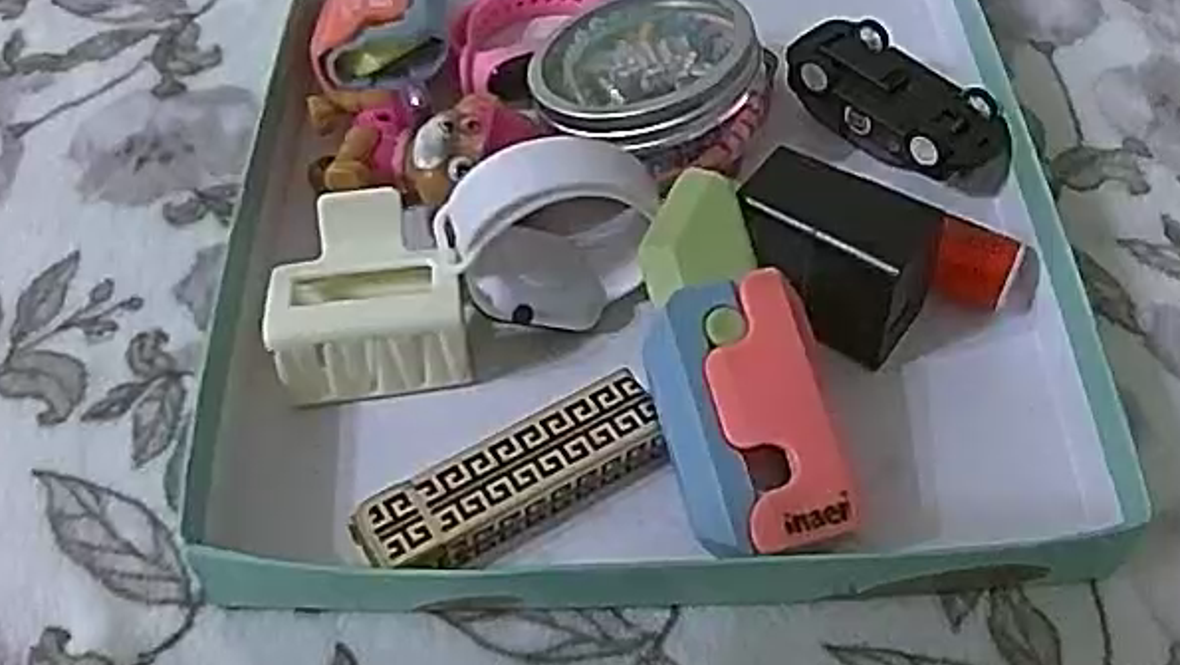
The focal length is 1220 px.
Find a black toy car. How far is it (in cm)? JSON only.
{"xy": [851, 76], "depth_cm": 38.3}
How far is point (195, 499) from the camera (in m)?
0.279
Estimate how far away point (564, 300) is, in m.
0.326
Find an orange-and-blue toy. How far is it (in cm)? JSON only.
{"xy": [728, 362], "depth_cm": 29.7}
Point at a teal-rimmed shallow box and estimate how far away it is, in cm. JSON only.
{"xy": [994, 443], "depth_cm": 32.8}
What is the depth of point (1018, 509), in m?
0.315
